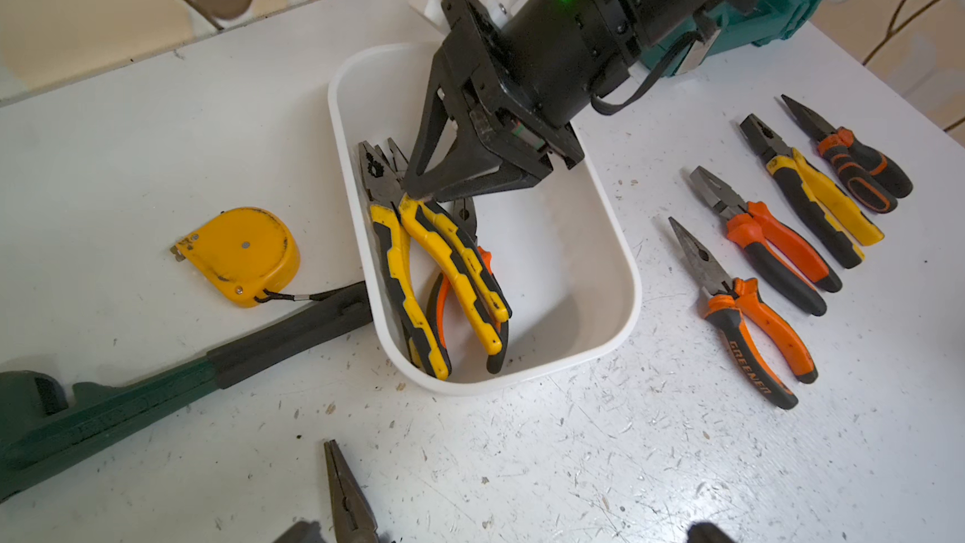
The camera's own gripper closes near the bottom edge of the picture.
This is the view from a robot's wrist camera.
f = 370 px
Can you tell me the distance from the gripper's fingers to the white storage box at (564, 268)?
23.5cm
